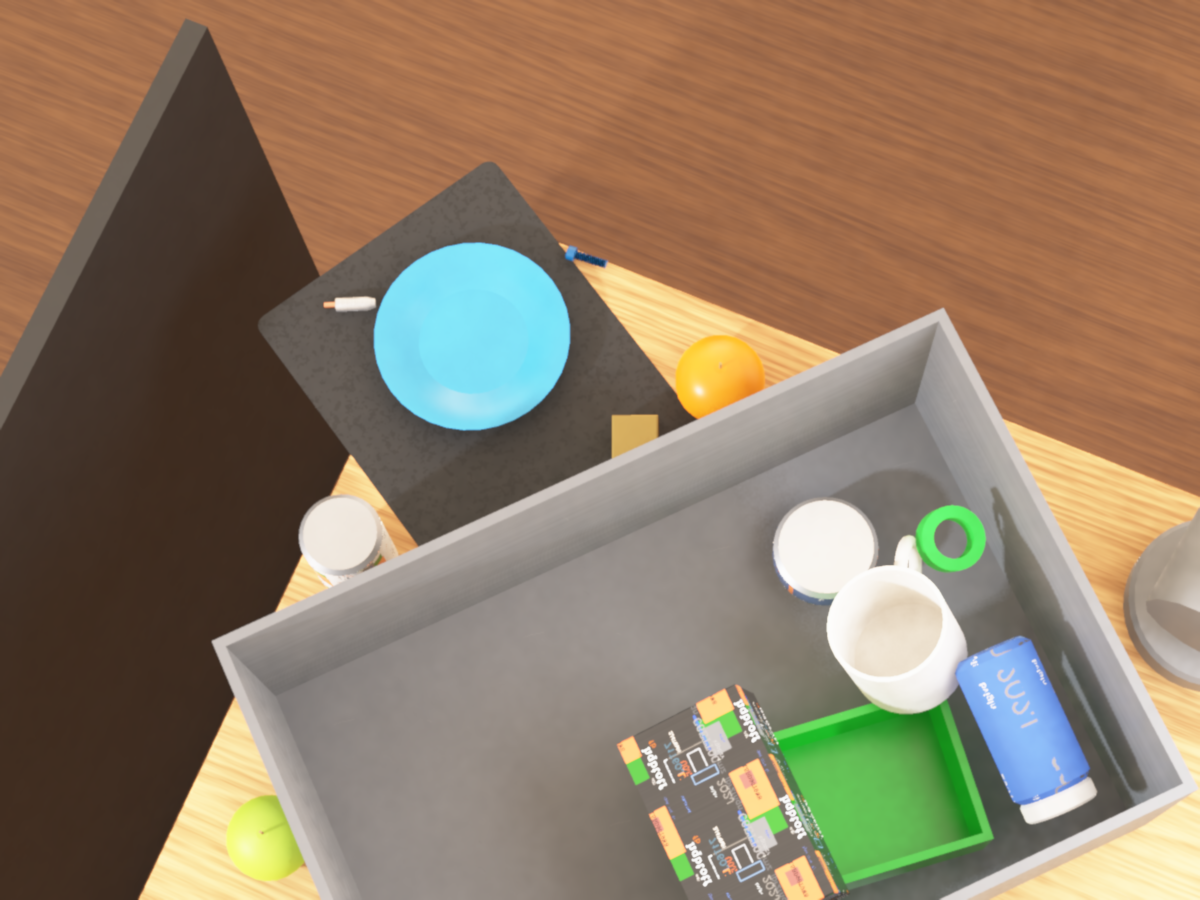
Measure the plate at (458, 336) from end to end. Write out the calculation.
Actual span ≈ 16.5 cm
Edge pixels: (374, 336), (569, 336)
Apparent span = 569 - 374 = 195 px
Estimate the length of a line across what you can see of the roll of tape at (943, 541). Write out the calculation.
Actual span ≈ 5.4 cm
Edge pixels: (919, 554), (980, 524)
Apparent span = √((980 - 919)² + (554 - 524)²) = 68 px
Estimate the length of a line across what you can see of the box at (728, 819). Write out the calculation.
Actual span ≈ 11.2 cm
Edge pixels: (666, 849), (798, 786)
Apparent span = √((798 - 666)² + (849 - 786)²) = 146 px
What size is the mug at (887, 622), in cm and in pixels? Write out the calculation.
Actual span ≈ 11.7 cm
Edge pixels: (863, 573), (930, 708)
Apparent span = √((930 - 863)² + (708 - 573)²) = 151 px
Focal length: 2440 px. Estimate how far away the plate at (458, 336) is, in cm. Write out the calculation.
Distance from the camera = focal length · actual span / apparent span = 2440 · 16.5 / 195 = 206.5 cm
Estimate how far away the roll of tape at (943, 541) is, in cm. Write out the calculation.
Distance from the camera = focal length · actual span / apparent span = 2440 · 5.4 / 68 = 193.8 cm
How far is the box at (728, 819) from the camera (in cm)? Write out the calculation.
Distance from the camera = focal length · actual span / apparent span = 2440 · 11.2 / 146 = 187.2 cm
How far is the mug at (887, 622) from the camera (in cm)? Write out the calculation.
Distance from the camera = focal length · actual span / apparent span = 2440 · 11.7 / 151 = 189.1 cm
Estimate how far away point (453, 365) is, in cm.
207.3
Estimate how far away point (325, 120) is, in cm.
312.1
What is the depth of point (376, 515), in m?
1.922
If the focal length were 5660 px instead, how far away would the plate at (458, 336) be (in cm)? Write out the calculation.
Distance from the camera = focal length · actual span / apparent span = 5660 · 16.5 / 195 = 478.9 cm
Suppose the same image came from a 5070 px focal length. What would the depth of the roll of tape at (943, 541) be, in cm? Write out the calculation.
Distance from the camera = focal length · actual span / apparent span = 5070 · 5.4 / 68 = 402.6 cm
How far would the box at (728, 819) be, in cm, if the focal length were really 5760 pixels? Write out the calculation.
Distance from the camera = focal length · actual span / apparent span = 5760 · 11.2 / 146 = 441.9 cm
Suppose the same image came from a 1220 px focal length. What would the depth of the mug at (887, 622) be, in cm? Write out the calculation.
Distance from the camera = focal length · actual span / apparent span = 1220 · 11.7 / 151 = 94.5 cm
